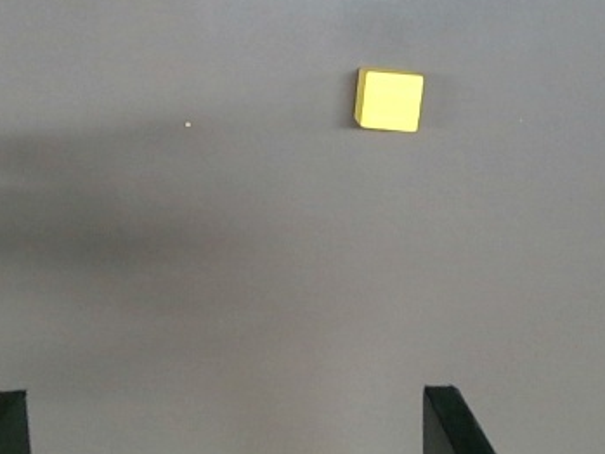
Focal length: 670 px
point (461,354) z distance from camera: 70.8 cm
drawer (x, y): drawer not visible
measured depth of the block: 57.5 cm
